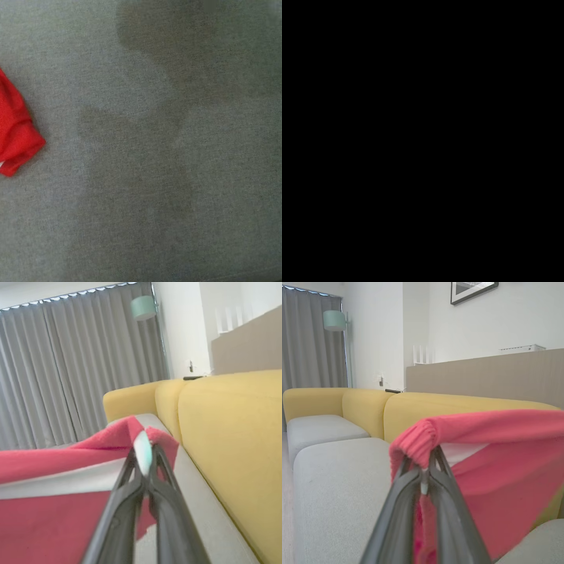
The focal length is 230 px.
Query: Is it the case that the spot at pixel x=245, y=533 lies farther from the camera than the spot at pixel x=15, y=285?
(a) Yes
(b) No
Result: b
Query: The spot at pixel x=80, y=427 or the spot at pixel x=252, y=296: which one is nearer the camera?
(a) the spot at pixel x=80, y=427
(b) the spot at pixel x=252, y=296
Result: b
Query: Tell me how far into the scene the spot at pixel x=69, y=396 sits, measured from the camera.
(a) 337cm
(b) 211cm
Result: a
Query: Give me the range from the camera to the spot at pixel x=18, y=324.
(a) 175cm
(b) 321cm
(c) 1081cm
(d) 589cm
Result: b
